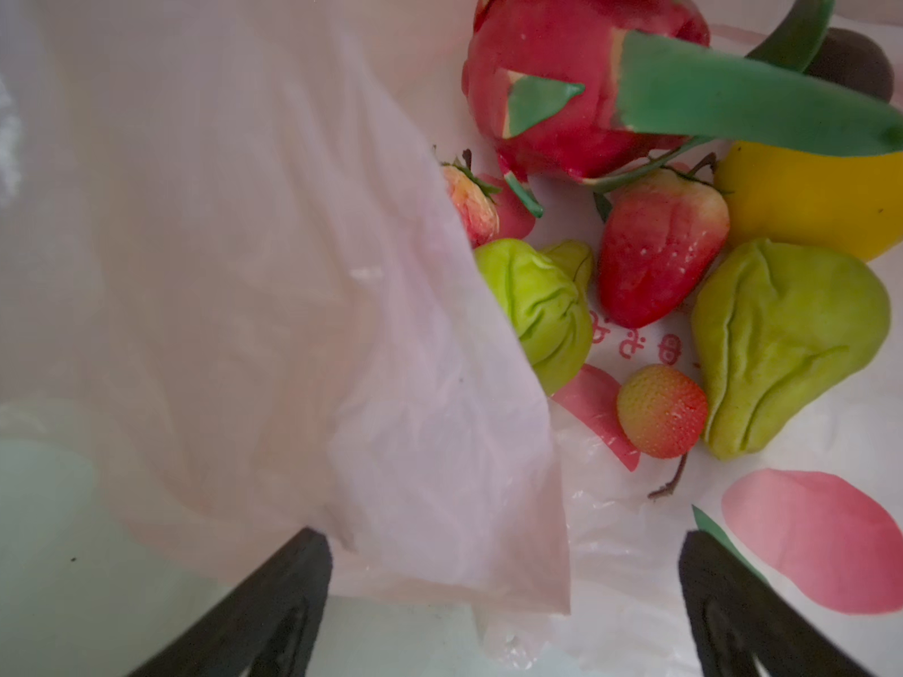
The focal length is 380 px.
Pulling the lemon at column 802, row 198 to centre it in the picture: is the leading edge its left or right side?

left

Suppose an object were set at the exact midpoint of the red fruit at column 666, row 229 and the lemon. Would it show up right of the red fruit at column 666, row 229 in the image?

yes

